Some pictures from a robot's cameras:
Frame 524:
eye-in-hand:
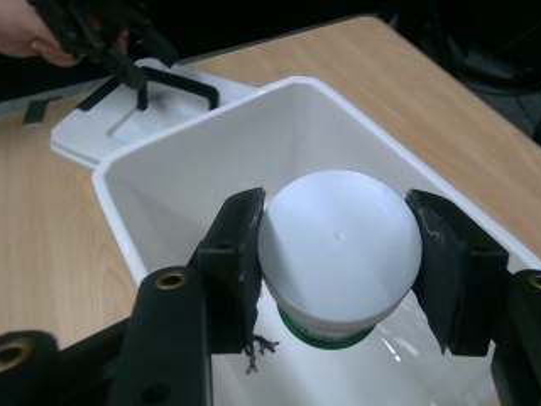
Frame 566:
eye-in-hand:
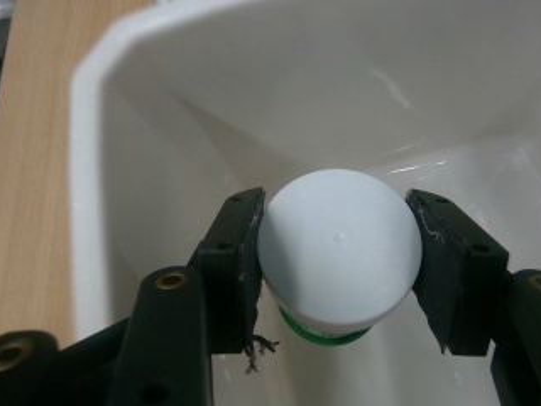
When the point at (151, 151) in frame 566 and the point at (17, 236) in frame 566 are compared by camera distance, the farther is the point at (17, 236) in frame 566.
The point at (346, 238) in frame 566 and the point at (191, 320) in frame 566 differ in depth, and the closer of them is the point at (191, 320) in frame 566.
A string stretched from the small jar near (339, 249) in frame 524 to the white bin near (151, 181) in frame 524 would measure 0.220 meters.
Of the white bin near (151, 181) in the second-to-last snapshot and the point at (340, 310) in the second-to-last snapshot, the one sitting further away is the white bin near (151, 181) in the second-to-last snapshot.
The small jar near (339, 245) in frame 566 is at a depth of 0.088 meters.
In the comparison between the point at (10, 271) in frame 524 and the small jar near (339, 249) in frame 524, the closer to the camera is the small jar near (339, 249) in frame 524.
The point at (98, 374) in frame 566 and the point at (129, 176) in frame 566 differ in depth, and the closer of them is the point at (98, 374) in frame 566.
